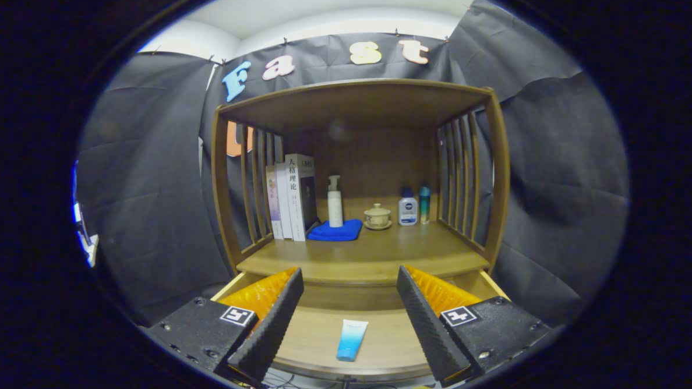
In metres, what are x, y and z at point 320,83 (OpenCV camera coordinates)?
(-0.047, -0.216, 0.263)

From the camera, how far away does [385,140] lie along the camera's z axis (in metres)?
0.60

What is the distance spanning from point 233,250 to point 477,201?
54.9 cm

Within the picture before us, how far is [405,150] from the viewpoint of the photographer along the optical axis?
1.952 ft

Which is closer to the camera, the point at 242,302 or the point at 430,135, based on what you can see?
the point at 242,302

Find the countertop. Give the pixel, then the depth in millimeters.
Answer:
(378,251), 421 millimeters

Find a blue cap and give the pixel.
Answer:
[407,194]

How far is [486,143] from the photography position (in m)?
0.80

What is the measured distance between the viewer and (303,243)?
489 millimetres

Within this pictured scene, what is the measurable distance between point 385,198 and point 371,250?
0.818ft

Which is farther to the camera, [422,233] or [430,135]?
[430,135]

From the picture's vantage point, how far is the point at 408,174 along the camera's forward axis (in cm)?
60.4

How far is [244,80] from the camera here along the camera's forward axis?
0.89 metres

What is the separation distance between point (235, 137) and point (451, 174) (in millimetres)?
1083

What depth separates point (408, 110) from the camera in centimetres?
39.6

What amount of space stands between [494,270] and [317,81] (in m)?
1.57

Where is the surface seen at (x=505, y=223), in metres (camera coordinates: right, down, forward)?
(0.290, 0.062, 0.245)

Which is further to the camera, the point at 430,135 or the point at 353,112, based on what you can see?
the point at 430,135

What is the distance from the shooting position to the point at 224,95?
0.91 m
